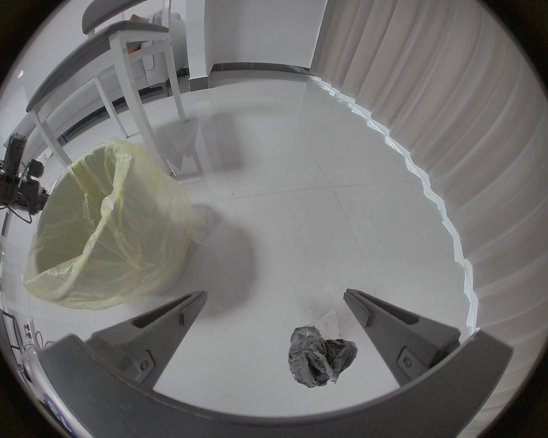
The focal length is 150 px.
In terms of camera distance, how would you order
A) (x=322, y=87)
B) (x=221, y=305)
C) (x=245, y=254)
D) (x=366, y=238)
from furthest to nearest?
(x=322, y=87) > (x=366, y=238) > (x=245, y=254) > (x=221, y=305)

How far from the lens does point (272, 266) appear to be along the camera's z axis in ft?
1.061

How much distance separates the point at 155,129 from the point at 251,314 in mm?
864

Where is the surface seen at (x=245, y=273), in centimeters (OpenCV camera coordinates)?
(-6.4, 11.6, 30.9)

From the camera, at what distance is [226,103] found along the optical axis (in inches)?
26.63

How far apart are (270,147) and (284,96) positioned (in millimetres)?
650

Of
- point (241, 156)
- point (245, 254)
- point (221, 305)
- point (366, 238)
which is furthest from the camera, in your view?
point (241, 156)

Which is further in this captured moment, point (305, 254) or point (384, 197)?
point (384, 197)

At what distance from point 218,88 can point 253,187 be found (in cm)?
98.9

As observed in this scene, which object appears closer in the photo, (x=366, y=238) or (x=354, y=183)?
(x=366, y=238)

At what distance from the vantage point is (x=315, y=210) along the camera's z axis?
40.8 cm

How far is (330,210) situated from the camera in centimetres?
41.6

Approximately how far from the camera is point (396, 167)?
61.2 centimetres

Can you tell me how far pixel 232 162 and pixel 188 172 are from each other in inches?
5.78

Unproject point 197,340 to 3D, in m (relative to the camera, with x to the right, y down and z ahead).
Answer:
(-0.157, 0.248, 0.229)

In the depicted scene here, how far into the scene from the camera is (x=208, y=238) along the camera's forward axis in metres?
0.333

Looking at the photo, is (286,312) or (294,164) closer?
(286,312)

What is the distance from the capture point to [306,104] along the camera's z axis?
31.19 inches

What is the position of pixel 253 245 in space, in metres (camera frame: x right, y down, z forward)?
(-0.050, 0.060, 0.340)

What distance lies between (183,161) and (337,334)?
660mm

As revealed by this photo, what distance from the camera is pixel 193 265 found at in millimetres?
299

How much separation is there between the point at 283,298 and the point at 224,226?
217 mm

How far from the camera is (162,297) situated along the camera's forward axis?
0.838 ft
